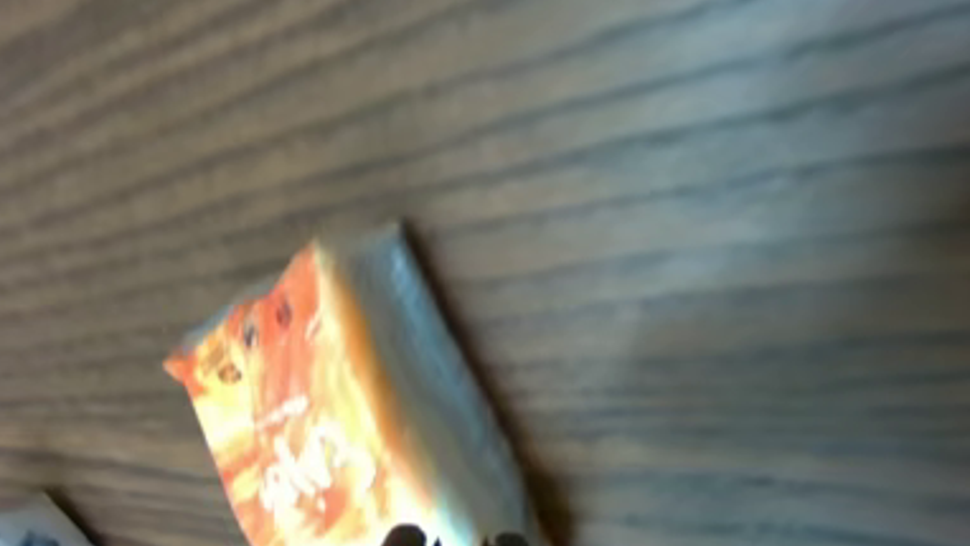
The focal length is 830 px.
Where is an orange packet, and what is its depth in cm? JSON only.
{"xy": [341, 440], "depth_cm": 13.6}
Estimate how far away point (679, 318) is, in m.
0.138
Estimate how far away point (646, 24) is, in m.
0.130
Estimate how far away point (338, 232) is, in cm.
16.3
